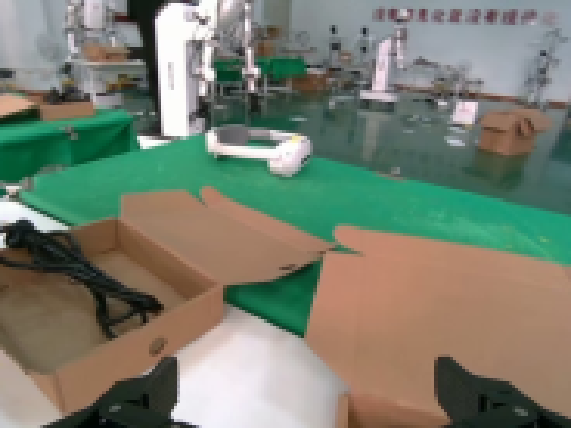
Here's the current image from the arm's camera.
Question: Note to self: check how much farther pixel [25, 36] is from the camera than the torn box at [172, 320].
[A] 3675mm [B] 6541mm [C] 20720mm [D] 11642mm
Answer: A

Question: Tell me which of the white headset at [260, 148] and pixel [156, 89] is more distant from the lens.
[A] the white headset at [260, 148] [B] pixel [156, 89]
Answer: B

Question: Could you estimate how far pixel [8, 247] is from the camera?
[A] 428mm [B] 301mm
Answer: A

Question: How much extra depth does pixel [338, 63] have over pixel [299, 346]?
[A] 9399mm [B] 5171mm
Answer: B

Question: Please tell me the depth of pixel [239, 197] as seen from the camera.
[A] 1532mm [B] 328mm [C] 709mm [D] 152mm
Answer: C

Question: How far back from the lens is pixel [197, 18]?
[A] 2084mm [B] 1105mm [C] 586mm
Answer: A

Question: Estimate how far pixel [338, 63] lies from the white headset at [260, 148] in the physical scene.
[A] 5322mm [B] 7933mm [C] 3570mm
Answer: A

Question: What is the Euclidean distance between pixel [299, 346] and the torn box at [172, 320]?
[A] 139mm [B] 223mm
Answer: A

